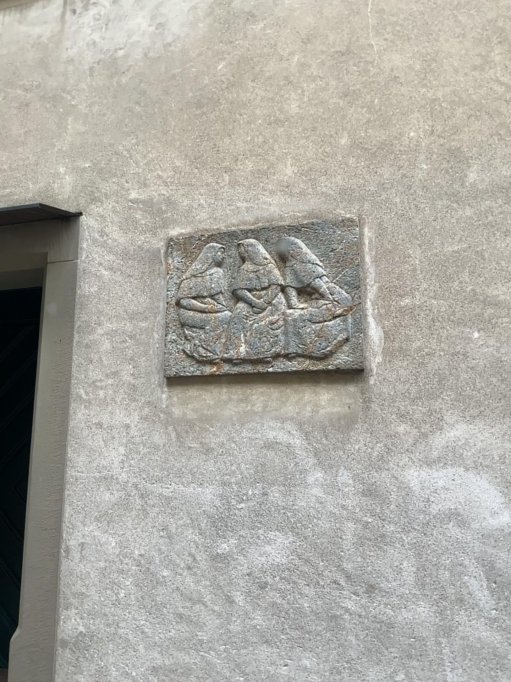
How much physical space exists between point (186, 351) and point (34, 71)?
165cm

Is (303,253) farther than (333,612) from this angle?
Yes

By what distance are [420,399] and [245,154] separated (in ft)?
3.98

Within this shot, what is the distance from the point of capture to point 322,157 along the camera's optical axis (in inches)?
89.1

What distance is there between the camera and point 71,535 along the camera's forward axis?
2195mm

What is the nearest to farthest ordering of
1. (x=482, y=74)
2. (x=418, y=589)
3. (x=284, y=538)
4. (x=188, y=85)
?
(x=418, y=589) < (x=284, y=538) < (x=482, y=74) < (x=188, y=85)

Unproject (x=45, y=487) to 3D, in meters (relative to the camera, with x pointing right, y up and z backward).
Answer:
(-0.84, -0.62, -2.28)

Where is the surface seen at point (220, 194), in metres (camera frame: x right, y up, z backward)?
(-0.14, 0.57, -2.34)

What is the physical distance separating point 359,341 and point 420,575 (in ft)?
2.64

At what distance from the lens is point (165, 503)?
2131 mm

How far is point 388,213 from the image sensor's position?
2143 mm

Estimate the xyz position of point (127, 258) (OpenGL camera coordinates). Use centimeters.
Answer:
(-53, 32, -238)

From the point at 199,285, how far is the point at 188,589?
3.71ft

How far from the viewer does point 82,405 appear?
2297mm

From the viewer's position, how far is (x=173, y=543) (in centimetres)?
209

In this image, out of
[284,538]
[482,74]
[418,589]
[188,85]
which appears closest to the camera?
[418,589]

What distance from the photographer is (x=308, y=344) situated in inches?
82.3

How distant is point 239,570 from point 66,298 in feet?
4.26

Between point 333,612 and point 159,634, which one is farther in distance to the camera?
point 159,634

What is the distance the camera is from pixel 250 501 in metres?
2.06

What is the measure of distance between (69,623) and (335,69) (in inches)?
94.8

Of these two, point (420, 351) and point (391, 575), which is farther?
point (420, 351)

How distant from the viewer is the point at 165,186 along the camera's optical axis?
2.42 meters
